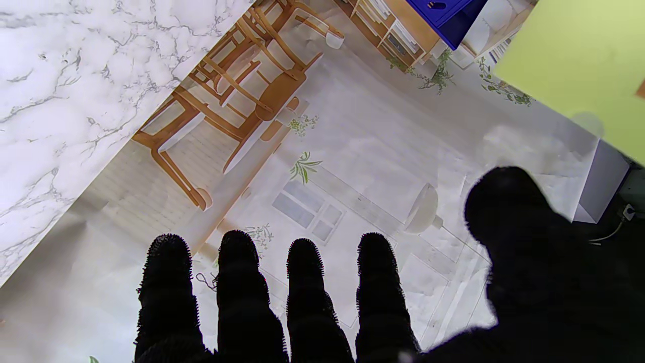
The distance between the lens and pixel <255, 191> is 61 cm.
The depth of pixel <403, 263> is 65 cm.
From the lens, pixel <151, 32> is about 28 cm away.
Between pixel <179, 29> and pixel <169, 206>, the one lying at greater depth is pixel <169, 206>.
